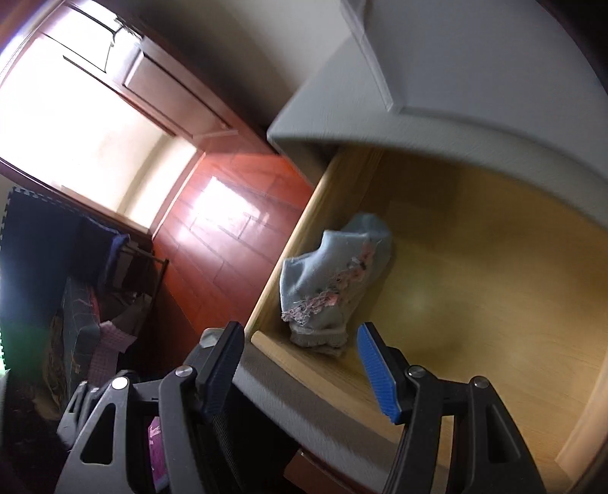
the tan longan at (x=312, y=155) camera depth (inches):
no tan longan in this image
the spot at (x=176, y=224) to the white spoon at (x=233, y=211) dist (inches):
not in frame
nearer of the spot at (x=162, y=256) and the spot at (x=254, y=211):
spot at (x=254, y=211)
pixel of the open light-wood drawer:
(x=475, y=266)
